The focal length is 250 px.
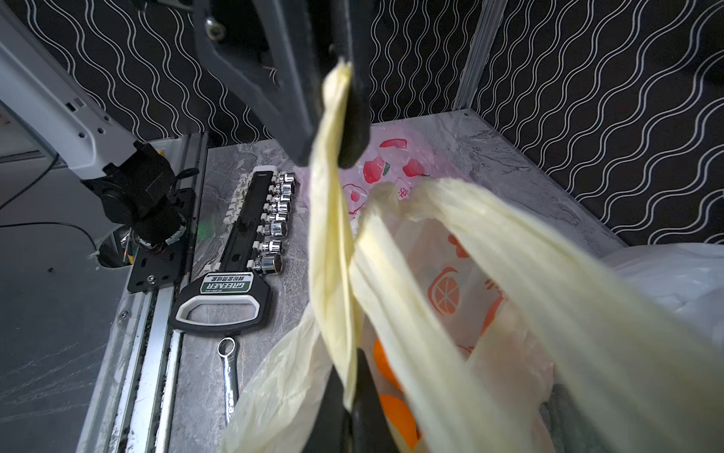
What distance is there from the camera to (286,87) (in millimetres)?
74

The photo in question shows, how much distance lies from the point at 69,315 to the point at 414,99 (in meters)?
0.831

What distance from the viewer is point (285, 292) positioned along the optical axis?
1.243 ft

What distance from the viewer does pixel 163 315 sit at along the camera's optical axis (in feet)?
1.155

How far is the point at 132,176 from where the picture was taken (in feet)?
1.069

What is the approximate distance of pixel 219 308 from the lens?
359 millimetres

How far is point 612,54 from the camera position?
441 mm

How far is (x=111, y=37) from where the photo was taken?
464mm

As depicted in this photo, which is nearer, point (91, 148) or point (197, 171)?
point (91, 148)

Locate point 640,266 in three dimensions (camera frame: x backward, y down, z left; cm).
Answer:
(-24.6, 4.1, -28.1)

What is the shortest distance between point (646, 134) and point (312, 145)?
0.617m

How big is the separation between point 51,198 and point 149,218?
0.928ft

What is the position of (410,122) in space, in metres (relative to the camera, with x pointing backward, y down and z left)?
(-0.685, -0.252, -0.160)

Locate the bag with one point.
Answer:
(274, 392)

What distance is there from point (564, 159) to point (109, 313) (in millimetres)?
854

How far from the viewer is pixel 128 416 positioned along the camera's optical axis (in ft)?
0.936

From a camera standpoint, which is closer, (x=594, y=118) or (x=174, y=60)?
(x=594, y=118)

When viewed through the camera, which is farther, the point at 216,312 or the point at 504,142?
the point at 504,142
